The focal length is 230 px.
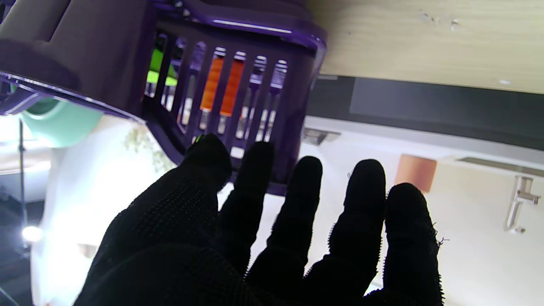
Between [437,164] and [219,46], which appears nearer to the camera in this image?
[219,46]

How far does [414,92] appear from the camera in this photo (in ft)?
1.65

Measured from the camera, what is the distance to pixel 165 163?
82.5 cm

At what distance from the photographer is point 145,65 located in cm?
20.0

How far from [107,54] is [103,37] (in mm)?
13

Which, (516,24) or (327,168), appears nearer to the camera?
(516,24)

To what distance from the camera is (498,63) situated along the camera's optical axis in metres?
0.31

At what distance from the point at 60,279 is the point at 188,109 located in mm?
1224

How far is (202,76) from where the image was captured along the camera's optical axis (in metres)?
0.22

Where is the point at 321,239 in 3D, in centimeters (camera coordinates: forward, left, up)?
(65.4, -15.9, -23.0)

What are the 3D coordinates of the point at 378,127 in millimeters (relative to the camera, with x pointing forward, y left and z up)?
(556, -274, 72)

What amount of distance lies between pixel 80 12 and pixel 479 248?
2.274 ft

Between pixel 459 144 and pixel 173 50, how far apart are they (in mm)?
544

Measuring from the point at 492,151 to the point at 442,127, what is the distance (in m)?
0.09

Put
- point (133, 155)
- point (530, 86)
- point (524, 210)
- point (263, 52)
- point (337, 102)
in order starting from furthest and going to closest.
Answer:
point (133, 155) → point (337, 102) → point (524, 210) → point (530, 86) → point (263, 52)

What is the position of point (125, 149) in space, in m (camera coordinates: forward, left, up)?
(0.848, 0.509, 0.029)

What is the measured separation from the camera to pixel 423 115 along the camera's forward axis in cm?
49.9

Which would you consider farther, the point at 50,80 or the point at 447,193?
the point at 447,193

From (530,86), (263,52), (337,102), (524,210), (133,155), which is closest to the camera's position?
(263,52)

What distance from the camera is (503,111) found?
42.8 cm

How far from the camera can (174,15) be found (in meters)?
0.23

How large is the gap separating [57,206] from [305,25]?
1215 mm

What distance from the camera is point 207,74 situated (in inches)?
8.82
